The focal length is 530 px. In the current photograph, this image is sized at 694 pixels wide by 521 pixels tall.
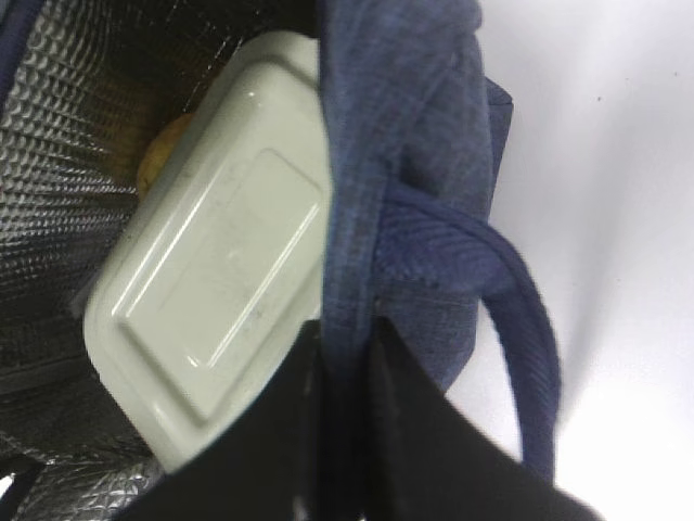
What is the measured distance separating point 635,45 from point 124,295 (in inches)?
9.16

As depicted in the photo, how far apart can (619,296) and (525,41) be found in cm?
12.4

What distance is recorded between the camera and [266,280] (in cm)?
16.7

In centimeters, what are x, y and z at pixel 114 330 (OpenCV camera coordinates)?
(-8.1, 3.1, 18.6)

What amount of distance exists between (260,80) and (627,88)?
0.161m

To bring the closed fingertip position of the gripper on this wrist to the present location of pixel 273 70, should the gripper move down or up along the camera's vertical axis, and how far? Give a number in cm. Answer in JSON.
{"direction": "up", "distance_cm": 8.1}

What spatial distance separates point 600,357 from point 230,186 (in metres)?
0.166

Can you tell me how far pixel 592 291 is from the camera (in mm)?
227

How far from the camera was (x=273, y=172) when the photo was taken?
0.559ft

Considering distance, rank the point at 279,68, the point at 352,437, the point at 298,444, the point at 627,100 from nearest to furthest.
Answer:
1. the point at 298,444
2. the point at 352,437
3. the point at 279,68
4. the point at 627,100

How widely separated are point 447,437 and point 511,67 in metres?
0.219

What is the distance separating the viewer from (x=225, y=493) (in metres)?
0.061

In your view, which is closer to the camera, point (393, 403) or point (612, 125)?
point (393, 403)

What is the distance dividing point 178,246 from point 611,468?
191mm

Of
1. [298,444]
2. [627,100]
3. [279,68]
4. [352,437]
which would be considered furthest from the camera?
[627,100]

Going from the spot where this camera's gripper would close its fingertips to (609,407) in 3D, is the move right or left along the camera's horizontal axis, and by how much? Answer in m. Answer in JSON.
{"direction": "right", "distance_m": 0.108}

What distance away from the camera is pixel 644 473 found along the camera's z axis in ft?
0.700

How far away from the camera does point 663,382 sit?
0.215 meters

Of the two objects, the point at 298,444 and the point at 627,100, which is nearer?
the point at 298,444

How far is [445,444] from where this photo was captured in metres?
0.072

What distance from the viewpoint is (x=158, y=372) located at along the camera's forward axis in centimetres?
17.8

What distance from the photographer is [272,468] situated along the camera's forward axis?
0.217 feet

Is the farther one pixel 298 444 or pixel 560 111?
pixel 560 111

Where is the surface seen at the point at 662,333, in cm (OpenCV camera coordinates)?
(12.6, 3.7, 21.7)

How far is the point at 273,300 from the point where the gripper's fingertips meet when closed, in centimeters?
5.0

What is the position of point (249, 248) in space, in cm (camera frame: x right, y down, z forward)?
(-3.2, 0.2, 17.0)

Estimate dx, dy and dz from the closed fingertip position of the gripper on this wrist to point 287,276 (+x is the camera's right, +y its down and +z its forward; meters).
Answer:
(-0.018, -0.015, 0.043)
